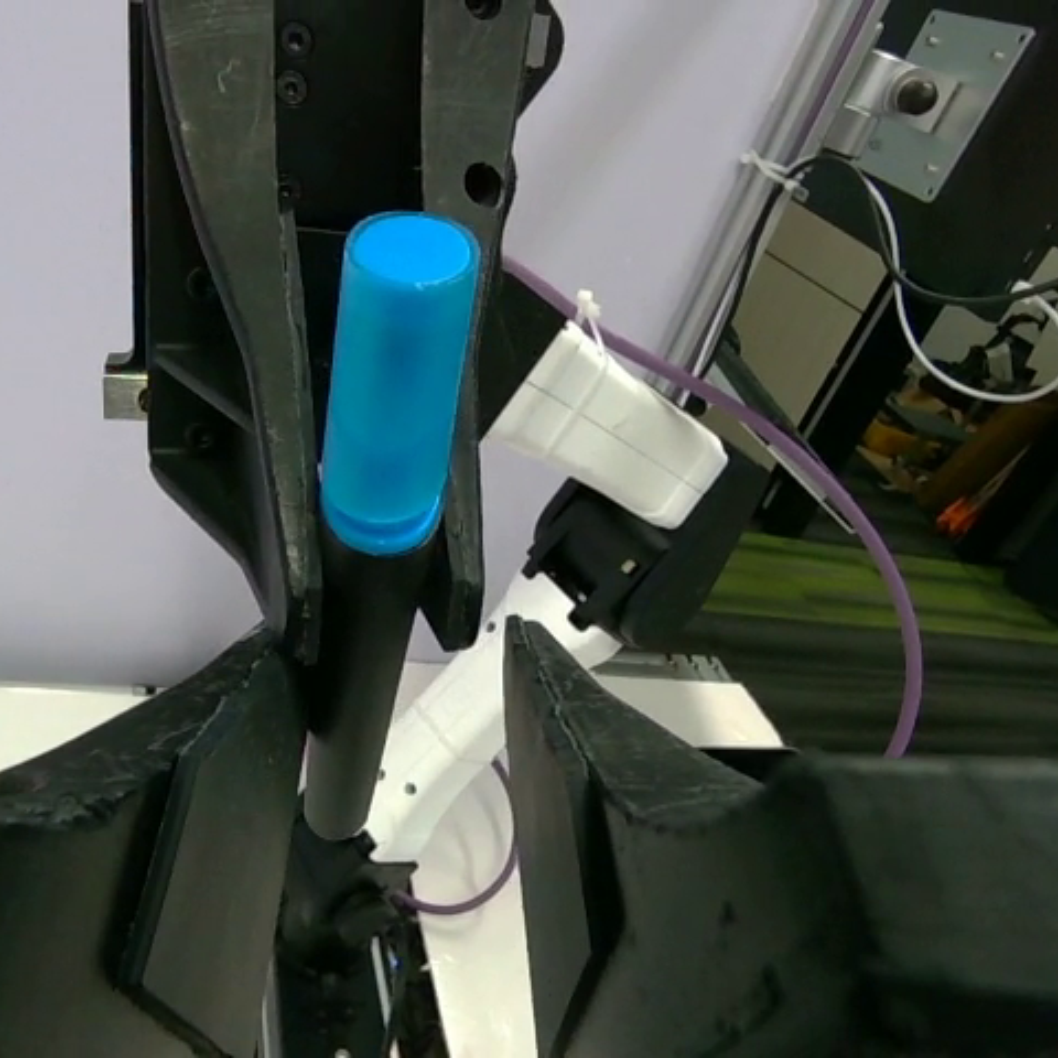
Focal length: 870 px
How long is the bright blue cap near [411, 263], as best you can tell?
(A) 84 mm
(B) 42 mm
B
What would you say the width of the bright blue cap near [411, 263] is?
14 mm
